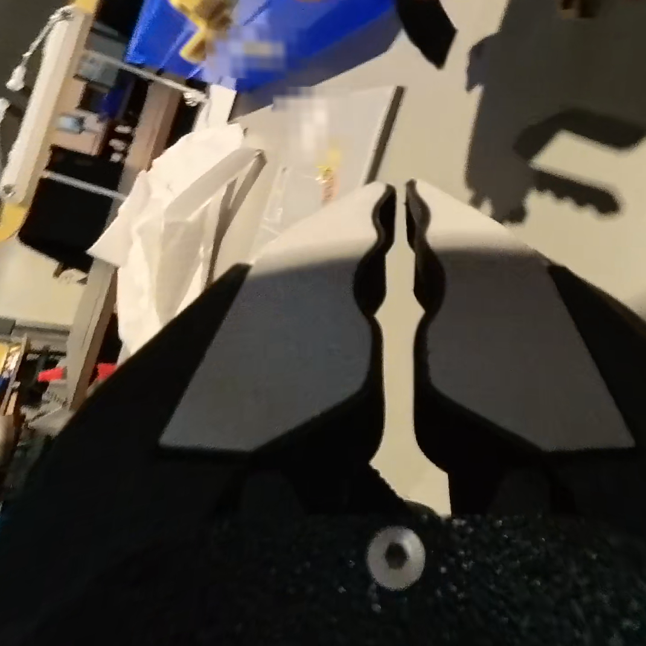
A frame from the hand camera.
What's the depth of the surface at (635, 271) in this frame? roughly 11.1 centimetres
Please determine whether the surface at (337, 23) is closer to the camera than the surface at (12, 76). yes
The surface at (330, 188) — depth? roughly 26.1 centimetres
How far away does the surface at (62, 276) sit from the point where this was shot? roughly 382.9 centimetres
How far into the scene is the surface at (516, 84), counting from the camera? roughly 15.3 centimetres
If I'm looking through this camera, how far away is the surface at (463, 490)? roughly 14.9 centimetres
